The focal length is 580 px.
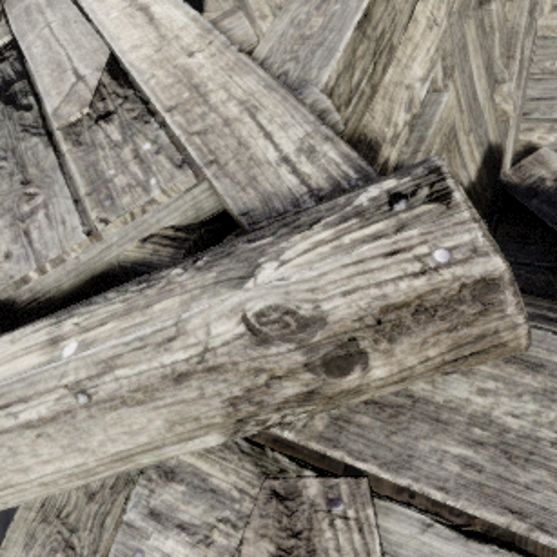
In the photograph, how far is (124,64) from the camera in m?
2.42

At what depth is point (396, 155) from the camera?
110 inches

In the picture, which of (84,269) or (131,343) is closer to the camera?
(131,343)

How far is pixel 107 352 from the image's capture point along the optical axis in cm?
128

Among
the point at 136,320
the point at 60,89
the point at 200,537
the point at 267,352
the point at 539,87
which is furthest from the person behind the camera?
the point at 539,87

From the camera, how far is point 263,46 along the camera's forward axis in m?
2.46

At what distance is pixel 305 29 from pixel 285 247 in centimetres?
152

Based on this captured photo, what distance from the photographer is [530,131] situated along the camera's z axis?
5690mm

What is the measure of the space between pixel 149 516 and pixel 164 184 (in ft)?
3.21

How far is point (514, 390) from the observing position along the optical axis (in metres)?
1.52

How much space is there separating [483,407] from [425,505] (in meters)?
0.26

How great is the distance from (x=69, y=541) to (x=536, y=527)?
3.53ft

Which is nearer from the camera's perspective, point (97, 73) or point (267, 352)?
point (267, 352)

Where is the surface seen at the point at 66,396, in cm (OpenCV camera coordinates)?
(-49, 27, 128)

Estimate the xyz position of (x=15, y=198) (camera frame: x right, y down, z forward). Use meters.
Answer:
(-1.00, -0.30, 2.04)

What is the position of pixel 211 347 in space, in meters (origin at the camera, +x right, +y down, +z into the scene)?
(-0.15, 0.14, 1.24)

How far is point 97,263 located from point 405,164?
197cm

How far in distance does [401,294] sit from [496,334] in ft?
0.68

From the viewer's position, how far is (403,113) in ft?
9.17

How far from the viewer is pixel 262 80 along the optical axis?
1966mm

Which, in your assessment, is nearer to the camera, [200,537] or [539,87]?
[200,537]

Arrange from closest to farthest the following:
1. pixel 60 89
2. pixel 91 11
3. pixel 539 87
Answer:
pixel 60 89 → pixel 91 11 → pixel 539 87

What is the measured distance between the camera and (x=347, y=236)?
49.5 inches
